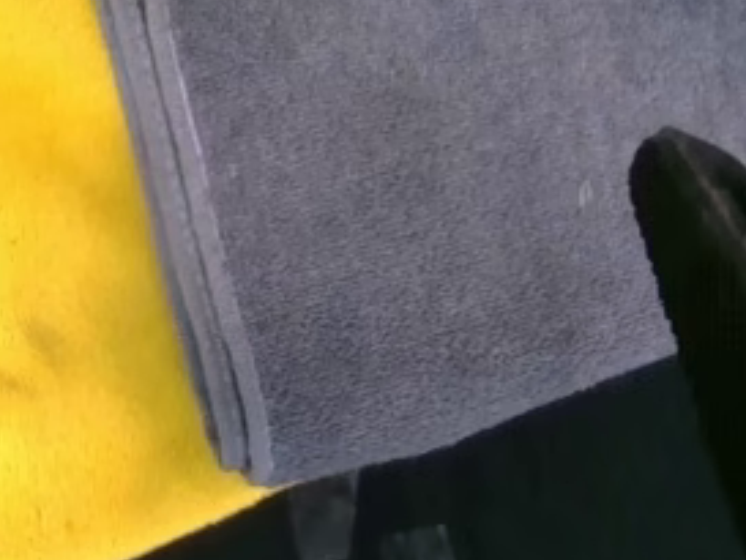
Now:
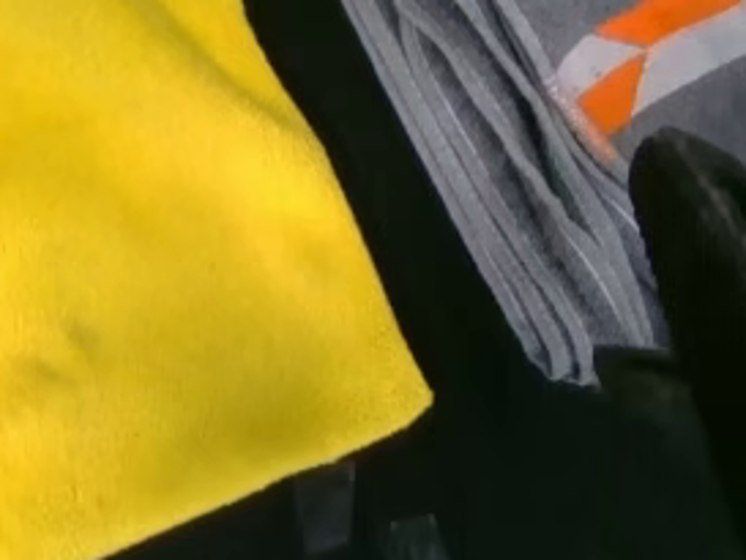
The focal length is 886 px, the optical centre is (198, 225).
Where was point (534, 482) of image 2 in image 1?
[554, 483]
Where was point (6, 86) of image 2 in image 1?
out of view
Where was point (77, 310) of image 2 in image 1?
[37, 308]
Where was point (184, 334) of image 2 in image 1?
[161, 333]
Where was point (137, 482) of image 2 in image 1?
[111, 501]
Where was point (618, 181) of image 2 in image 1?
hidden
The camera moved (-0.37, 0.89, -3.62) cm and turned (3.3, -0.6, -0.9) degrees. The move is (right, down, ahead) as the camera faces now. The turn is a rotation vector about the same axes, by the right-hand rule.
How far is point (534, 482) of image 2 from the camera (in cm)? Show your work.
Match in image 1: (554, 483)
Lens distortion: small
With the camera's turn undone = (554, 483) rotated by (-3.3, 0.6, 0.9) degrees = (567, 546)
Disparity in y = 546 - 482 = 64 px
Pixels from centre = 546 - 225 = 321 px
Depth = (focal length · move down - pixels from centre · move ahead) / disparity = (886 · 0.89 - 321 · (-3.62)) / 64 = (788.54 - (-1162.02)) / 64 = 1950.56 / 64 = 30.5 cm
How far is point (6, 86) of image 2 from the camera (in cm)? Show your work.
Match in image 1: out of view, so can't triangulate
Depth ≈ 26.0 cm
